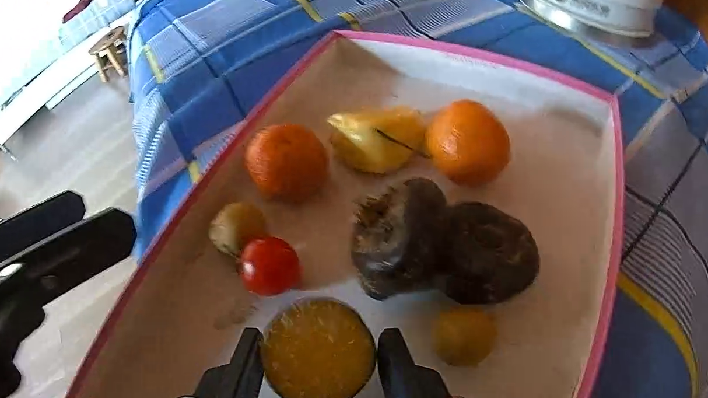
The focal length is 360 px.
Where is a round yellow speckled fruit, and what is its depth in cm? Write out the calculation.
Pixel: (316, 349)
Opposite edges: (271, 385), (363, 323)
Apparent size = sqrt((363 - 271)**2 + (385 - 323)**2) = 111 px
True size ~ 3.3 cm
Distance = focal length * true size / apparent size = 360 * 3.3 / 111 = 10.7 cm
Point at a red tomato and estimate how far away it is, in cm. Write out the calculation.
Pixel: (268, 267)
Opposite edges: (240, 275), (297, 256)
Apparent size = sqrt((297 - 240)**2 + (275 - 256)**2) = 60 px
True size ~ 2.5 cm
Distance = focal length * true size / apparent size = 360 * 2.5 / 60 = 15.0 cm
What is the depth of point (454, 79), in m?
0.195
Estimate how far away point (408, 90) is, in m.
0.207
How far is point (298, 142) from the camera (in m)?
0.160
